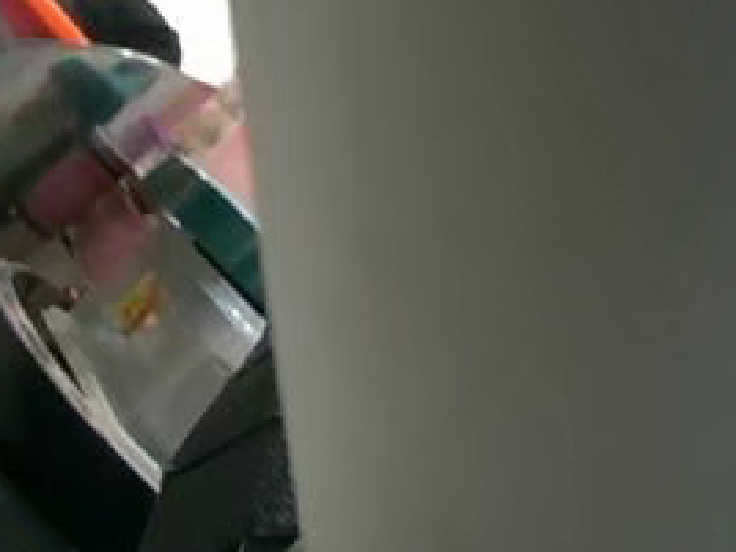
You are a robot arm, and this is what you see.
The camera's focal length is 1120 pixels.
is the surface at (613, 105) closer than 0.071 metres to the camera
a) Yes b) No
a) Yes

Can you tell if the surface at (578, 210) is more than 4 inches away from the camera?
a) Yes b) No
b) No

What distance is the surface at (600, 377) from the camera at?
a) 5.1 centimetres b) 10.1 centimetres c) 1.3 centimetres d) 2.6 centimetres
a) 5.1 centimetres

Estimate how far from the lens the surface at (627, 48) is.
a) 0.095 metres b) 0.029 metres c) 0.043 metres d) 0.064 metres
c) 0.043 metres

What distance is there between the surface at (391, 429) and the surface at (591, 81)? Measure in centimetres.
2.1 centimetres

